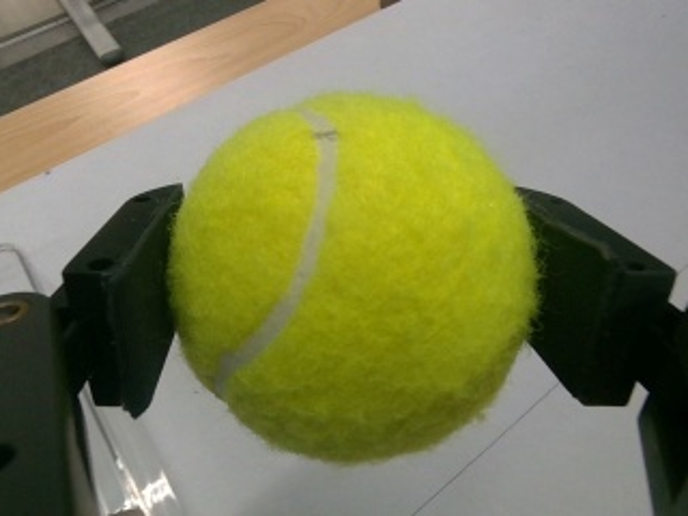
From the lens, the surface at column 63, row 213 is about two hundred eighty-eight millimetres away.
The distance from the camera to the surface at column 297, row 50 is three hundred seventy-seven millimetres.
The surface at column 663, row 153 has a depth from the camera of three hundred thirty-five millimetres.
